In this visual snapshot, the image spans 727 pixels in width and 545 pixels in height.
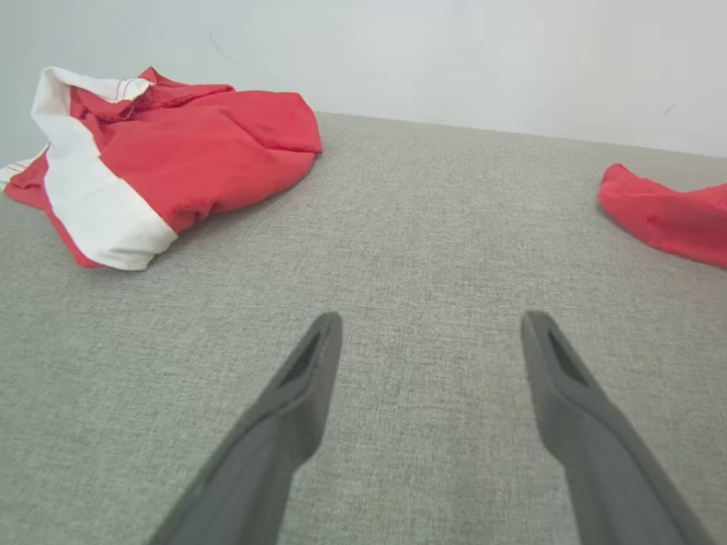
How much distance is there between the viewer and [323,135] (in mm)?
396

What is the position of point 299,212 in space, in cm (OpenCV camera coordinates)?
(-3.9, -3.6, 28.9)

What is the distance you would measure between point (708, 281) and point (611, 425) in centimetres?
21.3

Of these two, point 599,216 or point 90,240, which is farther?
point 599,216

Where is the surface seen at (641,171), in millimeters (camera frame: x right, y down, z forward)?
(223, -83, 338)

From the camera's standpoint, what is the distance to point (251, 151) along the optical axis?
287mm

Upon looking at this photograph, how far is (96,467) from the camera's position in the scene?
17.3 cm

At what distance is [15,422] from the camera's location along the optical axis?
0.189m

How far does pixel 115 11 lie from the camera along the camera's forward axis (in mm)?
645

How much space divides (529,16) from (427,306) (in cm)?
48.2

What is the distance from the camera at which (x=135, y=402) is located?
0.629 ft

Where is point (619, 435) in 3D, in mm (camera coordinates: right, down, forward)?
(43, 27, 68)

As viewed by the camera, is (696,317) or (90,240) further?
(90,240)

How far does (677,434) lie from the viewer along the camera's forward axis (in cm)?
16.0

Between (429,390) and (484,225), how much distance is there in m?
0.124

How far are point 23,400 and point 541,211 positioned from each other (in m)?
0.286

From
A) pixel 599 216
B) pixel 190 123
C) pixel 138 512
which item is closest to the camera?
pixel 138 512

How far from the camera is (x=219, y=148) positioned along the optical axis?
28.3 cm

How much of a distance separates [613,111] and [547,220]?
15.91 inches

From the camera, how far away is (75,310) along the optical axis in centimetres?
23.4

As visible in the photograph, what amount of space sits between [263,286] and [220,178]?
73 millimetres

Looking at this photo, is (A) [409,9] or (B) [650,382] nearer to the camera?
(B) [650,382]

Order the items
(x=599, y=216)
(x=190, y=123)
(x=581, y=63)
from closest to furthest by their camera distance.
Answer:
(x=599, y=216) → (x=190, y=123) → (x=581, y=63)
